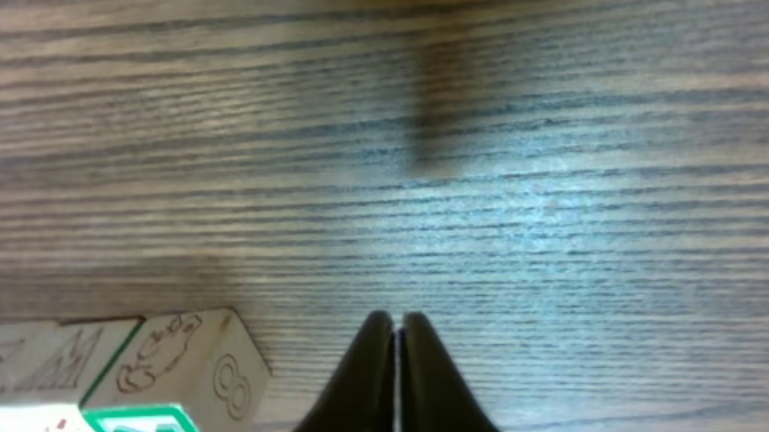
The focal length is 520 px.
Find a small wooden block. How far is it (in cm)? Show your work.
Pixel: (180, 391)
Endpoints: (106, 375), (268, 375)
Apparent size = 268 - 106 = 162 px
Real size: about 4.2 cm
Depth = focal length * real size / apparent size = 520 * 4.2 / 162 = 13.5 cm
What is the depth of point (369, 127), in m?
0.110
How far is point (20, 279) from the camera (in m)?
0.151
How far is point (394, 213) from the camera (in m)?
0.120
